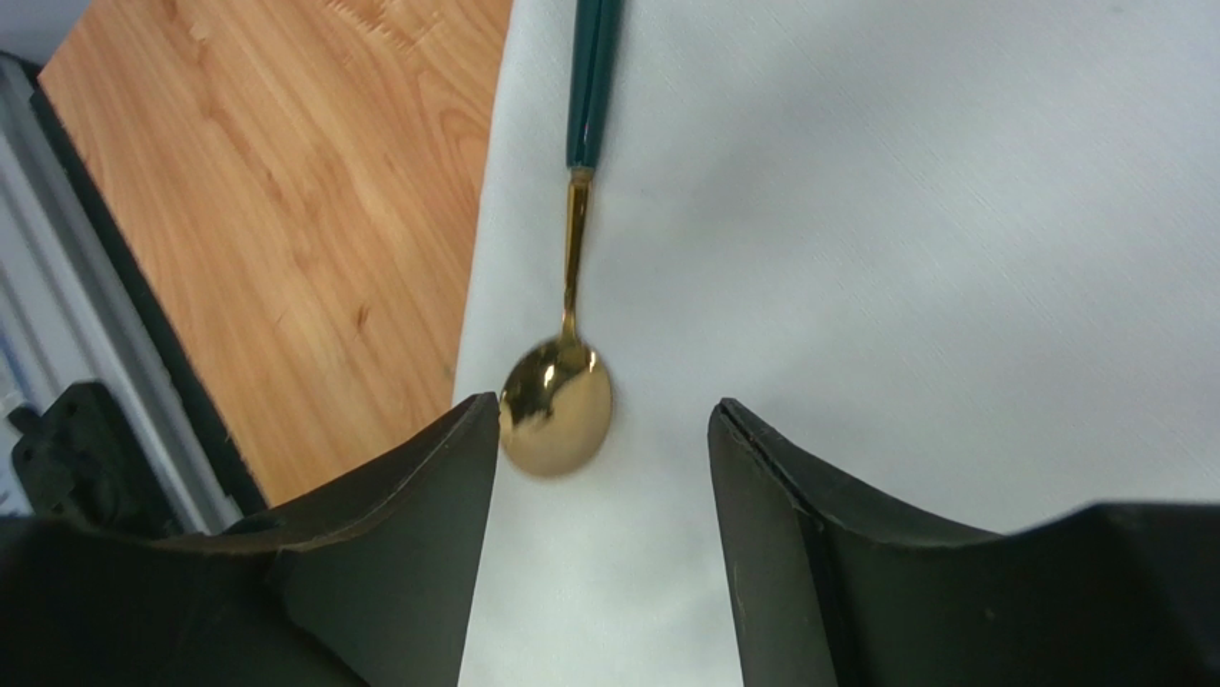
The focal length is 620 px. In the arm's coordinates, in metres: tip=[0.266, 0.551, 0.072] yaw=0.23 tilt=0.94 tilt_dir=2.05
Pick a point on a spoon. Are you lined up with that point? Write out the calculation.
Spoon: pixel (557, 400)
Where the gripper would land if lowered straight down: (657, 396)
Gap right in the picture ≈ -0.028 m
Gap up in the picture ≈ 0.000 m
Picture right, in the arm's axes = (cos(yaw), sin(yaw)) = (cos(0.23), sin(0.23)) = (0.974, 0.228)
Picture up, in the arm's axes = (-sin(yaw), cos(yaw)) = (-0.228, 0.974)
Move = gap right × picture right + gap up × picture up = -0.028 × (0.974, 0.228) + 0.000 × (-0.228, 0.974) = (-0.027, -0.006) m
Target = tip + move = (0.266, 0.551) + (-0.027, -0.006) = (0.239, 0.545) m
Distance to move = √((-0.027)² + (-0.006)²) = 0.028 m
Lined up (within 0.02 m)? 0.028 ≥ 0.02, so no
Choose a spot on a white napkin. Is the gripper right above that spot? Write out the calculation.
White napkin: pixel (904, 244)
Where the gripper would land if lowered straight down: (657, 396)
Gap right in the picture ≈ 0.074 m
Gap up in the picture ≈ 0.046 m
Picture right, in the arm's axes = (cos(yaw), sin(yaw)) = (cos(0.23), sin(0.23)) = (0.974, 0.228)
Picture up, in the arm's axes = (-sin(yaw), cos(yaw)) = (-0.228, 0.974)
Move = gap right × picture right + gap up × picture up = 0.074 × (0.974, 0.228) + 0.046 × (-0.228, 0.974) = (0.062, 0.062) m
Target = tip + move = (0.266, 0.551) + (0.062, 0.062) = (0.328, 0.613) m
Distance to move = √(0.062² + 0.062²) = 0.088 m
Lined up (within 0.02 m)? 0.088 ≥ 0.02, so no
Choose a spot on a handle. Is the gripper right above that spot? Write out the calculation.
Handle: pixel (586, 70)
Where the gripper would land if lowered straight down: (657, 396)
Gap right in the picture ≈ -0.021 m
Gap up in the picture ≈ 0.108 m
Picture right, in the arm's axes = (cos(yaw), sin(yaw)) = (cos(0.23), sin(0.23)) = (0.974, 0.228)
Picture up, in the arm's axes = (-sin(yaw), cos(yaw)) = (-0.228, 0.974)
Move = gap right × picture right + gap up × picture up = -0.021 × (0.974, 0.228) + 0.108 × (-0.228, 0.974) = (-0.045, 0.100) m
Target = tip + move = (0.266, 0.551) + (-0.045, 0.100) = (0.221, 0.651) m
Distance to move = √((-0.045)² + 0.100²) = 0.110 m
Lined up (within 0.02 m)? 0.110 ≥ 0.02, so no
